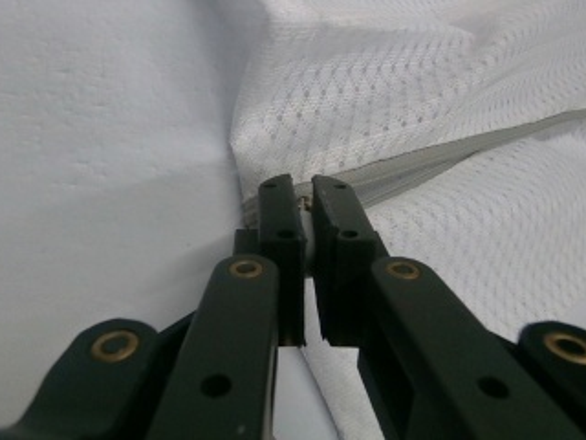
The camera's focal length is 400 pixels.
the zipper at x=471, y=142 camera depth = 193 mm
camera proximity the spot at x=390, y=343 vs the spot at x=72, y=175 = the spot at x=390, y=343
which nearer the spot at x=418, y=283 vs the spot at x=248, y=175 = the spot at x=418, y=283
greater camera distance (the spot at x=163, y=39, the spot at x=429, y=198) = the spot at x=429, y=198
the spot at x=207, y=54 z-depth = 131 mm
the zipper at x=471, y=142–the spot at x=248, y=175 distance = 127 mm
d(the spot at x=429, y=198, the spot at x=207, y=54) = 104 mm
